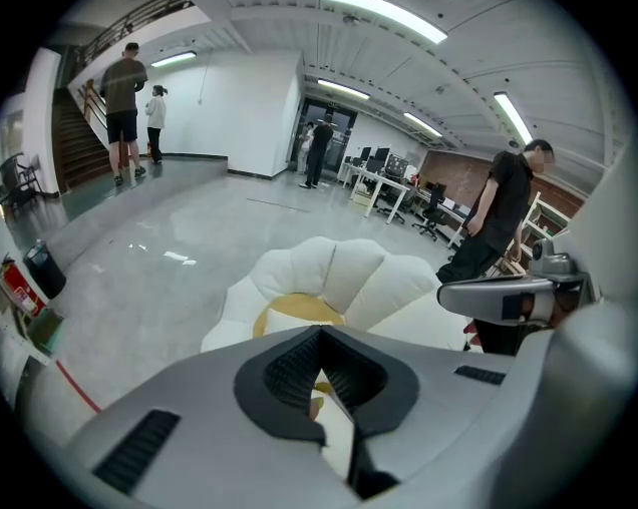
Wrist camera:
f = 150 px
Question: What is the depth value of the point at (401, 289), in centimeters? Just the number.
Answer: 46.5

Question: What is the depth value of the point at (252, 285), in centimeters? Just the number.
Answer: 60.4

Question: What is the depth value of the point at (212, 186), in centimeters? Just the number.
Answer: 201.0

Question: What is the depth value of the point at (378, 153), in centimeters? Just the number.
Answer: 253.6

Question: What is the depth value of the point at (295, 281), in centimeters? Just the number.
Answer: 64.7

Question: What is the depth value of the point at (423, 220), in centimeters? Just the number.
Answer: 404.1

